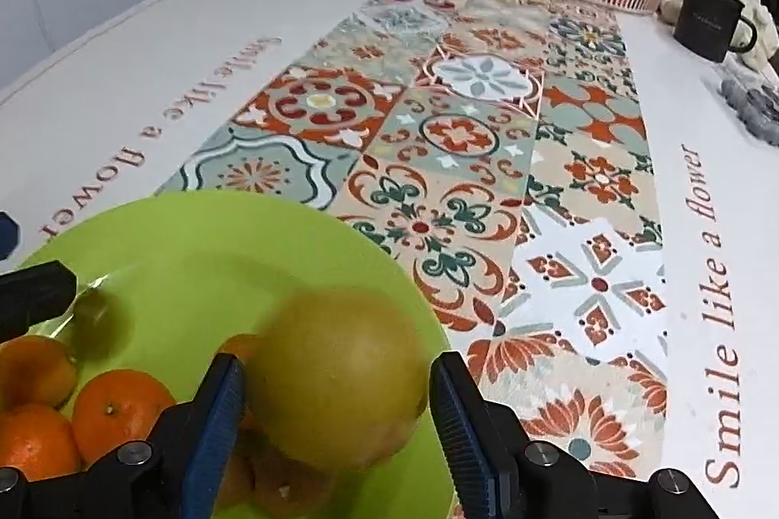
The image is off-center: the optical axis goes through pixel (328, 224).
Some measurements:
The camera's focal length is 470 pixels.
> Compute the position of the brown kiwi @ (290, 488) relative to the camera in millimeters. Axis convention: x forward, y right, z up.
(130, -14, -77)
